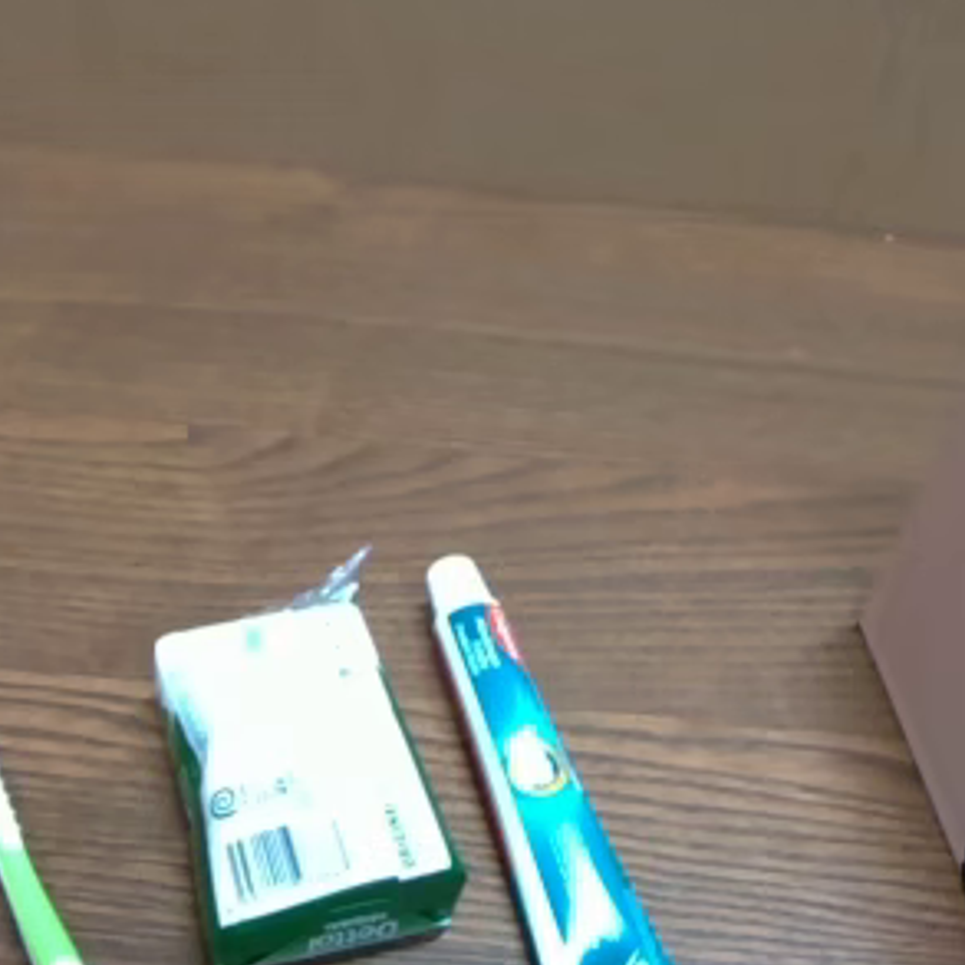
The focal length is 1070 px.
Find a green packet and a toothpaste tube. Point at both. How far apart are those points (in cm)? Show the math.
Green packet: at (330, 871), depth ~ 23.0 cm
Toothpaste tube: at (587, 953), depth ~ 23.8 cm
Difference in the image plane ~ 6.1 cm
Depth difference = 23.8 - 23.0 = 0.8 cm
Distance = sqrt(difference in the image plane**2 + depth difference**2) = sqrt(6.1**2 + 0.8**2) = 6.2 cm
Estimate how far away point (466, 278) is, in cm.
51.7
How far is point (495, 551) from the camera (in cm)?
36.1
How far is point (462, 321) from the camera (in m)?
0.48
